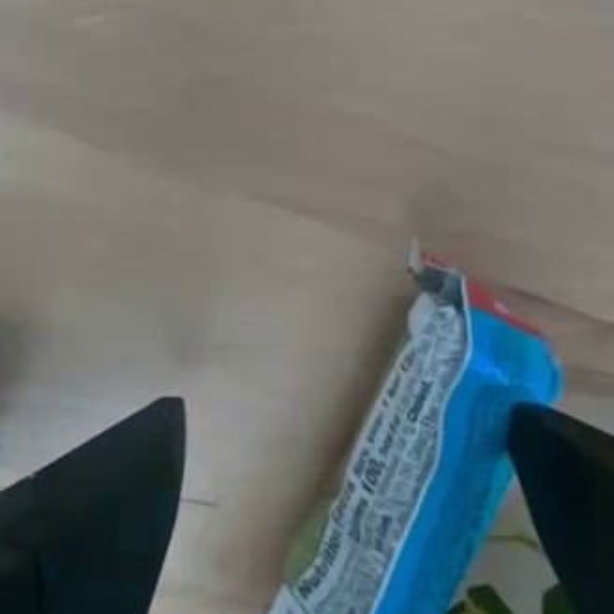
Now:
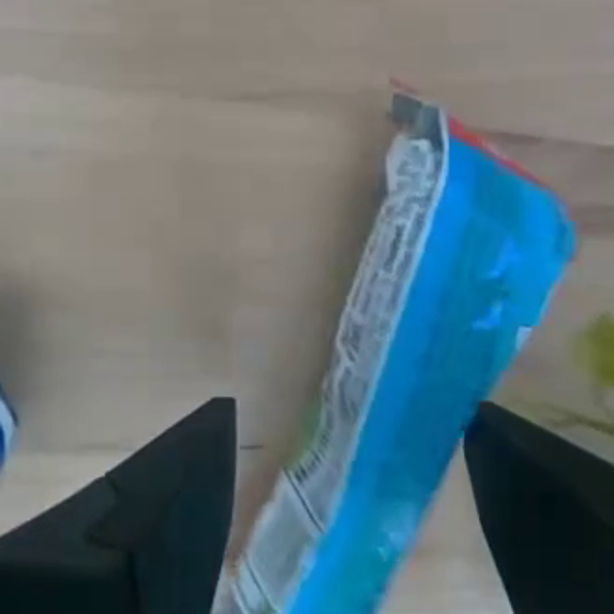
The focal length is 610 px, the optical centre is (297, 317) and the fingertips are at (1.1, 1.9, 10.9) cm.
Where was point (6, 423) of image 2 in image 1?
out of view
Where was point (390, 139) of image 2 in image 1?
[414, 294]
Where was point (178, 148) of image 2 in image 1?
[210, 236]
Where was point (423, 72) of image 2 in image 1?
[454, 224]
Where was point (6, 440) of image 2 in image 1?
out of view
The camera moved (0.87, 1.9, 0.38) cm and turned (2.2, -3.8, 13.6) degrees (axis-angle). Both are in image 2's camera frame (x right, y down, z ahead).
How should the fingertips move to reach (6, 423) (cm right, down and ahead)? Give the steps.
Same point in image 1: out of view, so can't triangulate
Depth ≈ 9.4 cm
Right of the camera = (x − centre x) × depth ÷ focal length = (6 − 297) × 9.4 ÷ 610 = -4.5 cm
Down from the camera = (y − centre y) × depth ÷ focal length = (423 − 317) × 9.4 ÷ 610 = 1.6 cm
Offset = (right, down, depth) − fingertips = (-4.5, 1.6, 9.4) − (1.1, 1.9, 10.9) = (-5.6, -0.3, -1.5) cm
If I closed now, would that point be between the fingertips? no
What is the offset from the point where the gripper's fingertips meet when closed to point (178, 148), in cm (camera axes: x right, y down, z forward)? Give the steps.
Same point in image 1: (210, 236)
Lens distortion: small
Without the rotation = (210, 236) rotated by (-2.2, 3.8, -13.6) degrees = (237, 278)
Disparity in y = 278 − 148 = 130 px
Pixels from centre = 278 − 317 = -39 px
Depth = (focal length × move down − pixels from centre × move ahead) ÷ disparity = (610 × 1.9 − (-39) × 0.38) ÷ 130 = (1159 − (-14.82)) ÷ 130 = 1173.82 ÷ 130 = 9.0 cm
Right of the camera = (x − centre x) × depth ÷ focal length = (178 − 297) × 9.0 ÷ 610 = -1.8 cm
Down from the camera = (y − centre y) × depth ÷ focal length = (148 − 317) × 9.0 ÷ 610 = -2.5 cm
Offset = (right, down, depth) − fingertips = (-1.8, -2.5, 9.0) − (1.1, 1.9, 10.9) = (-2.9, -4.4, -1.9) cm
If I closed now, would that point be between the fingertips? no
